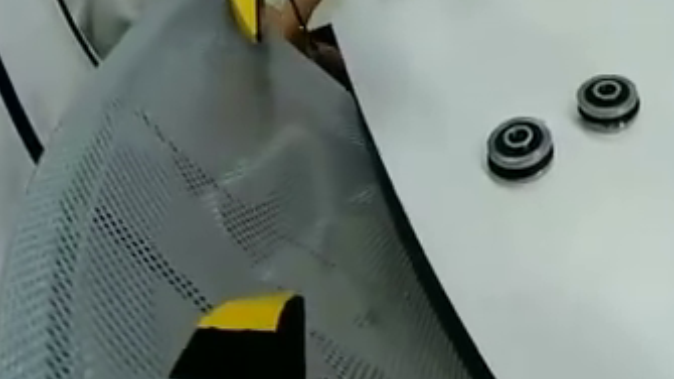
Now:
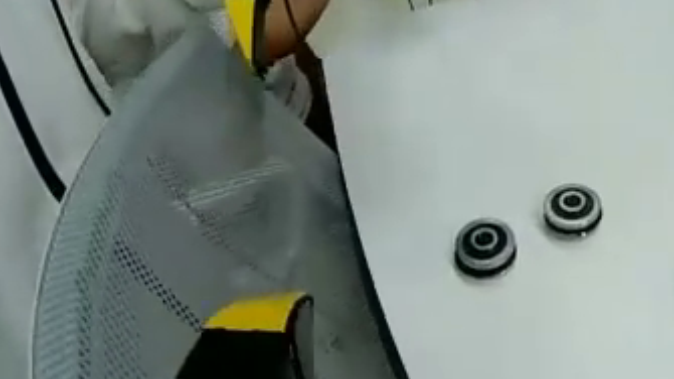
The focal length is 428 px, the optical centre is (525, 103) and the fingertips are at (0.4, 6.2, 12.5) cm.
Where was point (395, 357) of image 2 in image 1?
[433, 286]
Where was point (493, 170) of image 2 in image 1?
[518, 76]
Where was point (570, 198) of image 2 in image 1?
[605, 87]
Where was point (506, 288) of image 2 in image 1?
[544, 188]
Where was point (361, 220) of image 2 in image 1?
[383, 147]
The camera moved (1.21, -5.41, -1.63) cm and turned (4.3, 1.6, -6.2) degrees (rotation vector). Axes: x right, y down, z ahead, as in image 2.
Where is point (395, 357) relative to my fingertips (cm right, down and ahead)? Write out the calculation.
In image 1: (433, 286)
Lens distortion: too large to triangulate
Estimated depth ≈ 25.5 cm
Right of the camera ≈ -9.2 cm
Down from the camera ≈ 18.0 cm
Offset = (right, down, depth) − fingertips = (-9.2, 18.0, 25.5) − (0.4, 6.2, 12.5) = (-9.6, 11.8, 13.0) cm
Between the fingers? no
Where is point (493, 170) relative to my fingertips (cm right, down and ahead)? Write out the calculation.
In image 1: (518, 76)
Lens distortion: small
Corrected for the turn = (518, 76) rotated by (-4.3, -1.6, 6.2) degrees = (507, 107)
Shift in y = 107 − 170 = -63 px
Pixels from centre = 107 − 103 = 4 px
Depth = (focal length × move down − pixels from centre × move ahead) / shift = (428 × (-5.41) − 4 × (-1.63)) / (-63) = (-2315.48 − (-6.52)) / (-63) = -2308.96 / (-63) = 36.7 cm
Right of the camera = (x − centre x) × depth / focal length = (493 − 525) × 36.7 / 428 = -2.7 cm
Down from the camera = (y − centre y) × depth / focal length = (170 − 103) × 36.7 / 428 = 5.7 cm
Offset = (right, down, depth) − fingertips = (-2.7, 5.7, 36.7) − (0.4, 6.2, 12.5) = (-3.1, -0.5, 24.2) cm
Between the fingers? no
